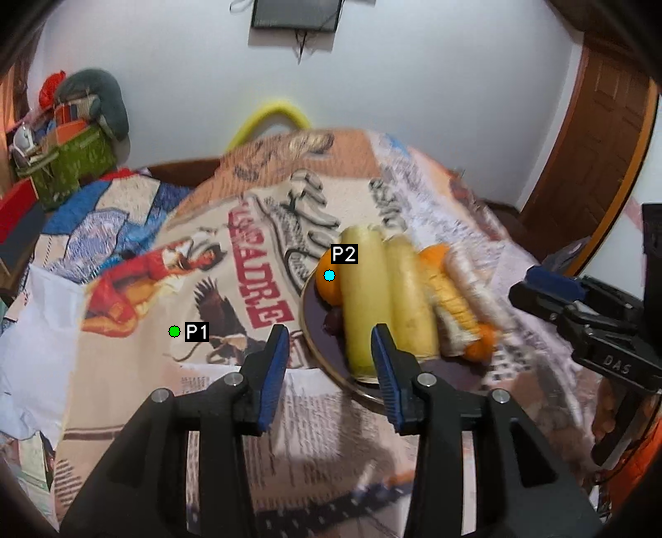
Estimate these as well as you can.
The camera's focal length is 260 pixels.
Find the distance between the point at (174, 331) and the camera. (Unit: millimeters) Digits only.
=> 175
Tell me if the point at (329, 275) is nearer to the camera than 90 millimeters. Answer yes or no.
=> no
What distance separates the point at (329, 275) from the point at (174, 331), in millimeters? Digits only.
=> 140
